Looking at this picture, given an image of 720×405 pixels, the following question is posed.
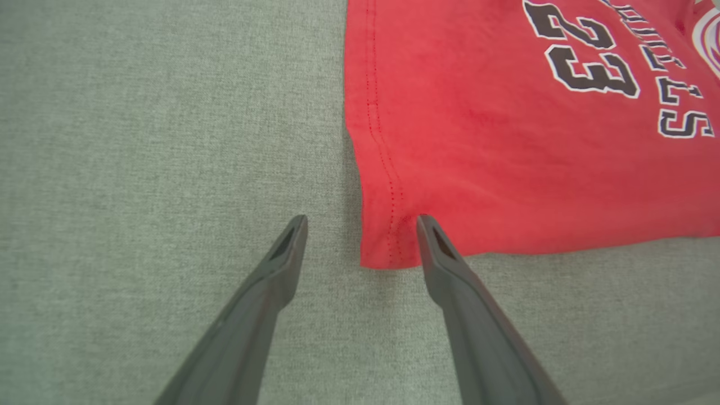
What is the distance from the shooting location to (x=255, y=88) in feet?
0.45

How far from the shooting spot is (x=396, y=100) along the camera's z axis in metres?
0.14

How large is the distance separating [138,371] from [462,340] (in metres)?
0.12

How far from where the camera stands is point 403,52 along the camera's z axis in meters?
0.16

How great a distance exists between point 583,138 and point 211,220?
0.20 metres

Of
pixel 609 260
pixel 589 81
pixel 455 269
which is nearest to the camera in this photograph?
pixel 455 269

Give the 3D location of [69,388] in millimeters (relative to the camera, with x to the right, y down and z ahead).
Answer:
(-107, 73, 94)

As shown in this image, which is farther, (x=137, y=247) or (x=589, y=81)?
(x=589, y=81)

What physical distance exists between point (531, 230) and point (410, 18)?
14.2 centimetres

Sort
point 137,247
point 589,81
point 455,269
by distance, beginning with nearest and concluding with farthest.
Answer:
point 455,269 → point 137,247 → point 589,81

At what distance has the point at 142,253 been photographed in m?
0.11

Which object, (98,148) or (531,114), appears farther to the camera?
(531,114)

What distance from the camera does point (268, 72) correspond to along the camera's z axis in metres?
0.14

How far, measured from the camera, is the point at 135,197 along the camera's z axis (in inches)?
4.51

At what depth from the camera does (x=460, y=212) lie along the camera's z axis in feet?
0.42

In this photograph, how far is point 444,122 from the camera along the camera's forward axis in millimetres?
147

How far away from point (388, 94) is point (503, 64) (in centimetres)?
8.2

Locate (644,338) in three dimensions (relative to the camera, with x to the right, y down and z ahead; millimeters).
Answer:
(151, 76, 133)

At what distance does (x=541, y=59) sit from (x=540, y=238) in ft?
0.40

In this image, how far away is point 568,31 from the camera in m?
0.20

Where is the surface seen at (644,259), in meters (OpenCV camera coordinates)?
(0.164, 0.037, 0.146)

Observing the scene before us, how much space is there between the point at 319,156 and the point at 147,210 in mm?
76

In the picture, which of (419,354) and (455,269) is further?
(419,354)
